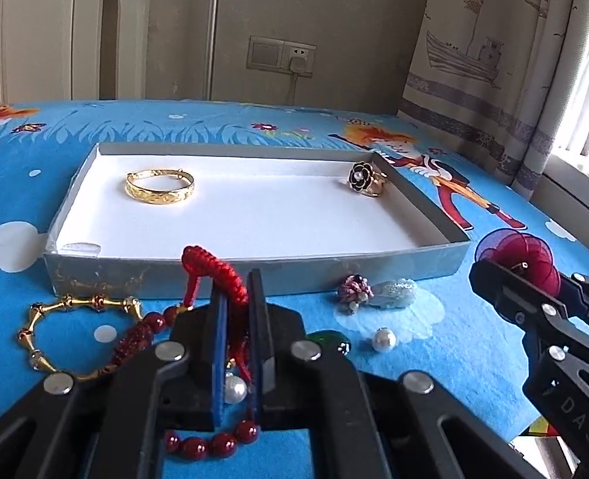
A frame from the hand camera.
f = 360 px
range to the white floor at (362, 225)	0.30 m
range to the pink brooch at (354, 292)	0.22 m
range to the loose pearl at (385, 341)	0.19 m
